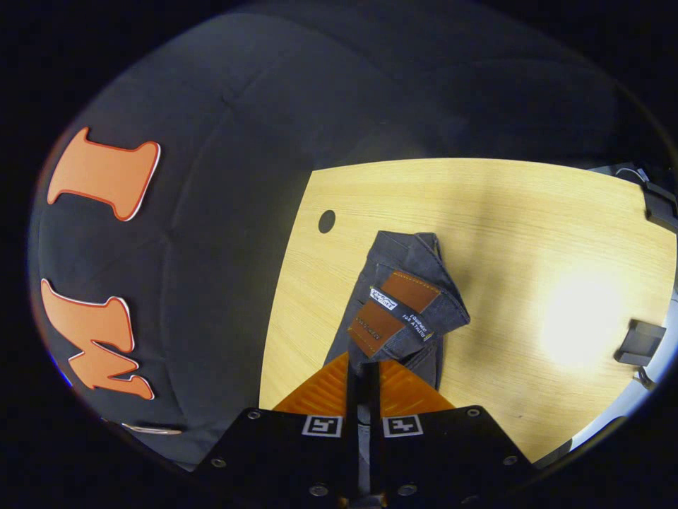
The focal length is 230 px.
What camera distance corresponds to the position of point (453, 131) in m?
0.56

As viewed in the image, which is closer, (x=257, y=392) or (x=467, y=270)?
(x=467, y=270)

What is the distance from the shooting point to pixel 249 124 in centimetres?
42.4

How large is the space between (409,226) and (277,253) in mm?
389

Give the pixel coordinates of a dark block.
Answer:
(640, 342)

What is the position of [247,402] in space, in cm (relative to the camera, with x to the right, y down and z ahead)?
(-34.8, 59.6, 60.1)

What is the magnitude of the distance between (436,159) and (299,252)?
1.371ft

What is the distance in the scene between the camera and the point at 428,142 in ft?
2.01

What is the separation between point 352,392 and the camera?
0.298 ft

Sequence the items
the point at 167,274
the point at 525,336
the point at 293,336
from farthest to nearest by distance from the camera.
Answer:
1. the point at 293,336
2. the point at 167,274
3. the point at 525,336

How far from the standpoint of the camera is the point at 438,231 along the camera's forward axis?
0.31 metres

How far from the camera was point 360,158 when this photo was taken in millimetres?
691

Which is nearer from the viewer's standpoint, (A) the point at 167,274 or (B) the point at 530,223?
(B) the point at 530,223

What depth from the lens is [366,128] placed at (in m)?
0.57

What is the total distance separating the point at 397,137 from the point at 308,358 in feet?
2.44

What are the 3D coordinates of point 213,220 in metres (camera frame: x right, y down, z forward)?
(-0.280, -0.087, 0.444)

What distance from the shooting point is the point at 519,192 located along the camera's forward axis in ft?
0.73

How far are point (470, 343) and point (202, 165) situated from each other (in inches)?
23.51
